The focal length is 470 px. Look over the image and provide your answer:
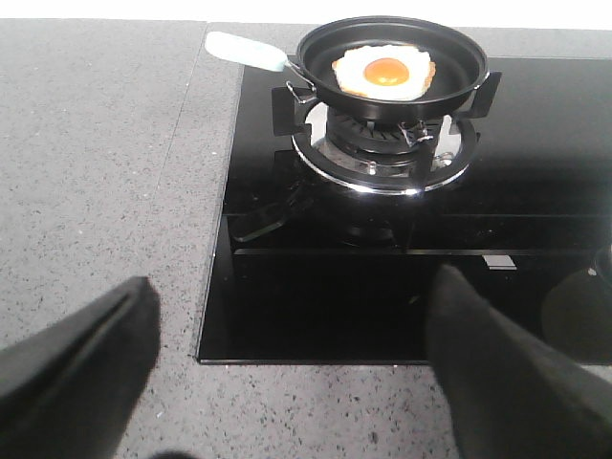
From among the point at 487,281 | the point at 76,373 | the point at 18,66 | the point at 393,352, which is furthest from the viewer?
the point at 18,66

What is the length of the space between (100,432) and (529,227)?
1.233ft

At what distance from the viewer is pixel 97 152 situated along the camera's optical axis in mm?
451

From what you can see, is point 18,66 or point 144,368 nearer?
point 144,368

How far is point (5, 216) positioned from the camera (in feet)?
1.279

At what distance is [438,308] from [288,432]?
8.00 inches

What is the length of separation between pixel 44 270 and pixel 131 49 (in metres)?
0.354

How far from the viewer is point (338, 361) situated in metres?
0.301

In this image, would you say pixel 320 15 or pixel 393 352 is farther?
pixel 320 15

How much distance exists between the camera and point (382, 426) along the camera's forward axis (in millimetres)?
276

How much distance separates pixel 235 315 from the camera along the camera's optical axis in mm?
324

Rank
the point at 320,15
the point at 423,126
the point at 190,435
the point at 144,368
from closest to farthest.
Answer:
the point at 144,368
the point at 190,435
the point at 423,126
the point at 320,15

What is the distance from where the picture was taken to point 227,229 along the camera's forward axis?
0.380 meters

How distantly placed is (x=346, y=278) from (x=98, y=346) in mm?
276

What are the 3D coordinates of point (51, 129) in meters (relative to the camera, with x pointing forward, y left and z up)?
(0.475, 0.257, 0.079)

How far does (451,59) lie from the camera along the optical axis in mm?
443

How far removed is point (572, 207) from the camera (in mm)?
403

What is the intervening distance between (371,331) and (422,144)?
17.8 cm

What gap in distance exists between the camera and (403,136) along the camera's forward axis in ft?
1.363

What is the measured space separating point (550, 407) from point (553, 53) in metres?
0.663

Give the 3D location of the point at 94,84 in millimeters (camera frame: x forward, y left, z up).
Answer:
(540, 243, 141)

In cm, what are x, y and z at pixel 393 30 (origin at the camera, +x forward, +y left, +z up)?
(47.0, -8.6, 17.8)

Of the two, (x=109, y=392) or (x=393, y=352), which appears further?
(x=393, y=352)
